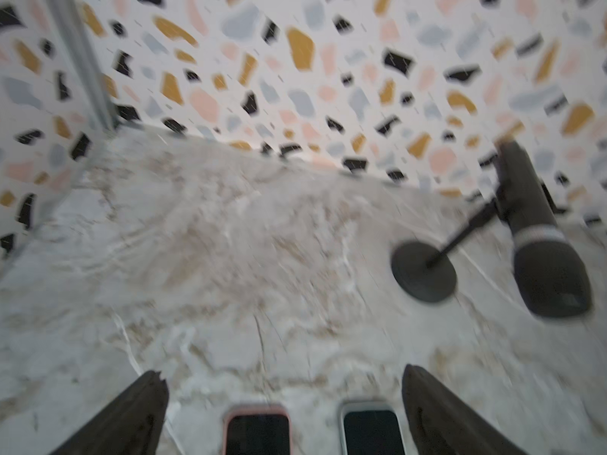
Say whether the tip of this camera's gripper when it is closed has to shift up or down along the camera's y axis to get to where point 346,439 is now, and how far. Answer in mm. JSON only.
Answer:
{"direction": "down", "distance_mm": 173}

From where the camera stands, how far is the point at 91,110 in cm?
44.7

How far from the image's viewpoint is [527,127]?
1.641 ft

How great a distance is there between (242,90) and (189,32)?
0.361 feet

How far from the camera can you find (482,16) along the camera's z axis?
0.393 metres

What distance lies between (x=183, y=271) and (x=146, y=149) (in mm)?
265

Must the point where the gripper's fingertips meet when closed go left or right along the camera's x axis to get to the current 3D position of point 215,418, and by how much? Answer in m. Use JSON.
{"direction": "left", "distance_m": 0.092}

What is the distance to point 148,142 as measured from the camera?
0.485 m

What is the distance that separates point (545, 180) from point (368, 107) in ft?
1.355

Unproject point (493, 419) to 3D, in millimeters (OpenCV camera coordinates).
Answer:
(252, 240, 351)

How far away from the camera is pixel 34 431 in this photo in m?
0.229

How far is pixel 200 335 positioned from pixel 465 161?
581 mm

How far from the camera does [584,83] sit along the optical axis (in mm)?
448

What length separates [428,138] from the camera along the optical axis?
523 mm

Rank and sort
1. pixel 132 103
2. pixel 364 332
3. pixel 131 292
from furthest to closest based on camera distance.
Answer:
pixel 132 103 → pixel 364 332 → pixel 131 292

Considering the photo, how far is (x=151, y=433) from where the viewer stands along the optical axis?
78 millimetres

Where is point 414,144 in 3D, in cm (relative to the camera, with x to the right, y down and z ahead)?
(21.8, -15.4, 53.2)

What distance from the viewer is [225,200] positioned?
45.0cm

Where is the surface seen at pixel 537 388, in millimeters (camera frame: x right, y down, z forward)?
(340, 221, 393)

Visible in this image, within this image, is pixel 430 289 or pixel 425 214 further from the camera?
pixel 425 214

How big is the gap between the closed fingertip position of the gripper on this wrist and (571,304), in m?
0.243

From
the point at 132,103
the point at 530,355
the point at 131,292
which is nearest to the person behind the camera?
the point at 131,292

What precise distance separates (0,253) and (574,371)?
87.7cm

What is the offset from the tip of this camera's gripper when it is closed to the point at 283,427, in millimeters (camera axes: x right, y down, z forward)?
(-16, 156, 183)

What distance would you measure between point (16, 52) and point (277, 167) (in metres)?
0.400

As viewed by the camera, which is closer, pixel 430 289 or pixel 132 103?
pixel 430 289
